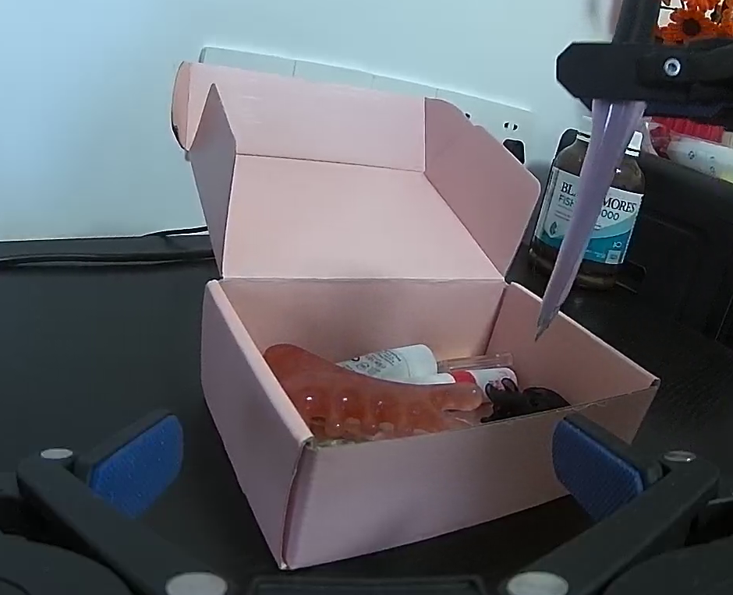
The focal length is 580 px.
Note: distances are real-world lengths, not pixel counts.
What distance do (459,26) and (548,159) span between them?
226mm

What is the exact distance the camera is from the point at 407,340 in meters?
0.30

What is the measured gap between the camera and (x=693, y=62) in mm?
123

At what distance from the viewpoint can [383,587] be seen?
0.06 m

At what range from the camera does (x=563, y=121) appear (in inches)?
28.01

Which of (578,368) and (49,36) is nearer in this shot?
(578,368)

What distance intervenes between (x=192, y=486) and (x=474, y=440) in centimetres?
10.7

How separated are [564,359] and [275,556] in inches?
6.84

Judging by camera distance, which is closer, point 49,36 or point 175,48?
point 49,36

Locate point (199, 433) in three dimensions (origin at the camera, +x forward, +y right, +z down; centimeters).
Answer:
(23.7, -7.1, 5.8)

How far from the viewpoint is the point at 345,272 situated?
10.99 inches

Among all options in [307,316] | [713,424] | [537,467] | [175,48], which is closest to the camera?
[537,467]

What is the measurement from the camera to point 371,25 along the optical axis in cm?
50.3

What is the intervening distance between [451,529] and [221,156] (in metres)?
0.18

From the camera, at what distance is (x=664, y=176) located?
0.55m

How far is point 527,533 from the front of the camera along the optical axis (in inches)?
8.46

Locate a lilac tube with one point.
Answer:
(581, 209)

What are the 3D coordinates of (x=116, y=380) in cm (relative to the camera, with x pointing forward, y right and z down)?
(25.9, -11.9, 4.0)
